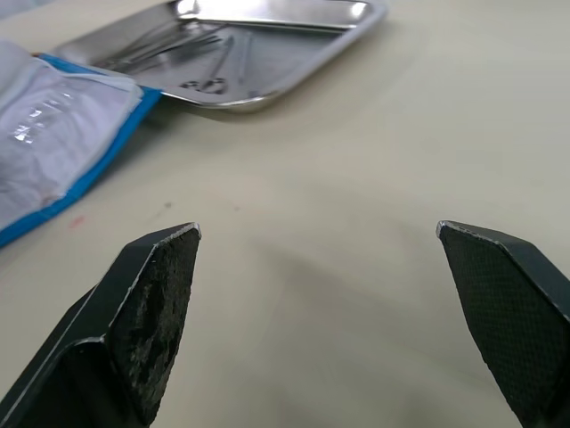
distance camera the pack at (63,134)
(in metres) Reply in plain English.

The distance between the lens and the pack at (63,134) is 0.237 m.

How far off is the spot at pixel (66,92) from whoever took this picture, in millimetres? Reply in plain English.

The spot at pixel (66,92) sits 268 mm from the camera.

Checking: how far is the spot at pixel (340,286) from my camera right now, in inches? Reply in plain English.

The z-distance from the camera to the spot at pixel (340,286) is 5.4 in.

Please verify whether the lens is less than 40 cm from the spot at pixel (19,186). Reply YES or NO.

YES.

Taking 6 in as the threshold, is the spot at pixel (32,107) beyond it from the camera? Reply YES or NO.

YES.

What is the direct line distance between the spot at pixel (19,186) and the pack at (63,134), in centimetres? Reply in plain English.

A straight line from the spot at pixel (19,186) to the pack at (63,134) would be 4.6 cm long.

